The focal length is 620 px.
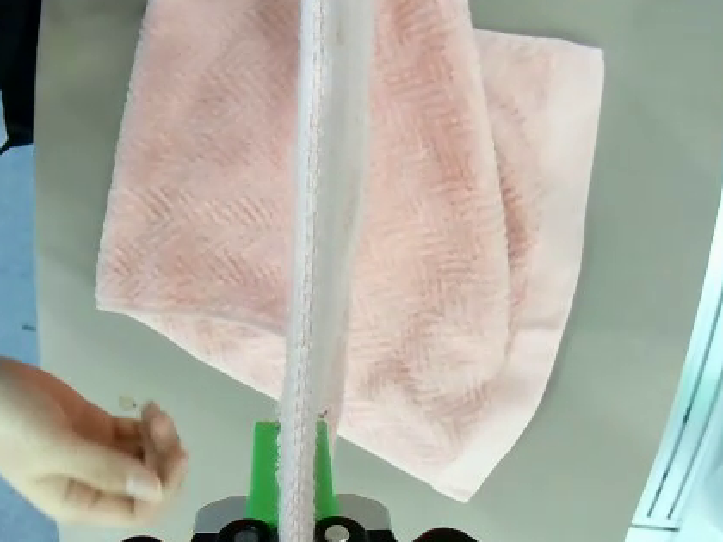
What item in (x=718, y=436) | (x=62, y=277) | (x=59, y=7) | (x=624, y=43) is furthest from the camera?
(x=718, y=436)

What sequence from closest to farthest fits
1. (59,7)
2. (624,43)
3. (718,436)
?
(624,43) < (59,7) < (718,436)

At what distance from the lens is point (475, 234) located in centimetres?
46.4

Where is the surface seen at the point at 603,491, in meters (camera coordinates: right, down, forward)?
(0.224, 0.197, 0.518)

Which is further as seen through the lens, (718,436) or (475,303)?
(718,436)

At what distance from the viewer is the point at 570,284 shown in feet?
1.57

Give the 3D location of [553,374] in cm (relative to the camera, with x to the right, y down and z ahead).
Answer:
(16.1, 8.4, 50.0)

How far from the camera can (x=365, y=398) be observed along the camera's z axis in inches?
20.58

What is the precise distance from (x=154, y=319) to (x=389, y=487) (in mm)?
261

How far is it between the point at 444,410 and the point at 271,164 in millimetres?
248

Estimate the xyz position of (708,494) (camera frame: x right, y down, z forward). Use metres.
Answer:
(0.427, 0.263, 0.644)

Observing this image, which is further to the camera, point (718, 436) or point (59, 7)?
point (718, 436)

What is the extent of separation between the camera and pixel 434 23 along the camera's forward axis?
1.381 feet

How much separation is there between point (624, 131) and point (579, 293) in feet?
0.43

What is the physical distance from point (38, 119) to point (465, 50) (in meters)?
0.38

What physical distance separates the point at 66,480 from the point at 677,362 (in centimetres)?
46.9

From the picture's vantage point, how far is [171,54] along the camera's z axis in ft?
1.56

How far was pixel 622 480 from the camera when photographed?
514mm

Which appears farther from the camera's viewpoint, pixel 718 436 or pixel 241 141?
pixel 718 436

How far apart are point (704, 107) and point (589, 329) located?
0.20 metres

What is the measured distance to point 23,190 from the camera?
147.0cm

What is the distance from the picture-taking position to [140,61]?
47.9cm

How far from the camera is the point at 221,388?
0.54 m
